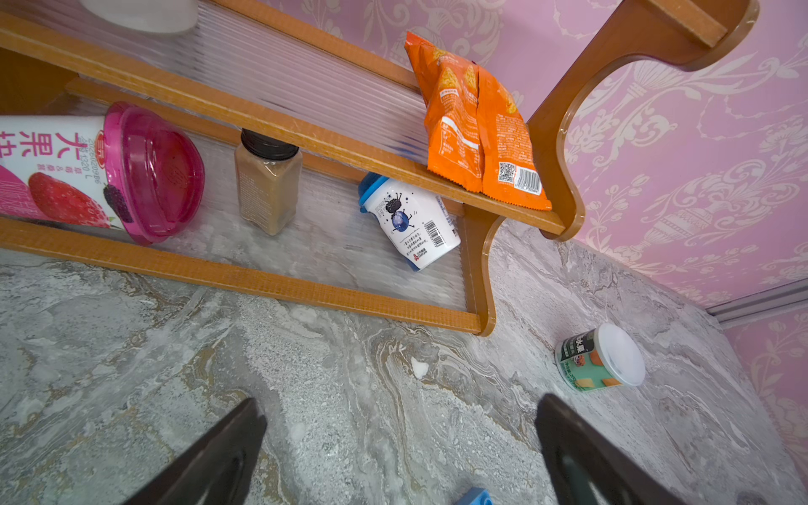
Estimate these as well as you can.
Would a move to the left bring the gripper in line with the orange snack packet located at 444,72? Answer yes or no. no
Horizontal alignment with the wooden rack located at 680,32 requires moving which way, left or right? Hmm, right.
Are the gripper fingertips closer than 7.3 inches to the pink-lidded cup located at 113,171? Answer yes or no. no
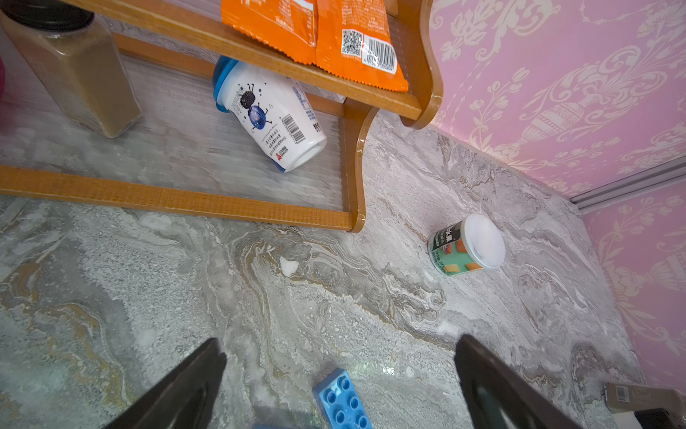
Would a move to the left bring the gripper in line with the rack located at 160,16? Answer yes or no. yes
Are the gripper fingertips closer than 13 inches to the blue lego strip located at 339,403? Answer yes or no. yes
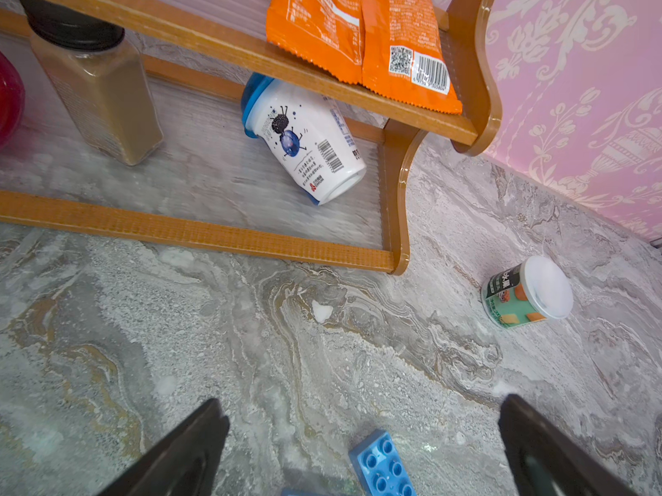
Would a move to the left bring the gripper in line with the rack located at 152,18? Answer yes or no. yes
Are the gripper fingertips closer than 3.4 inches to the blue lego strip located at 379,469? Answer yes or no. no
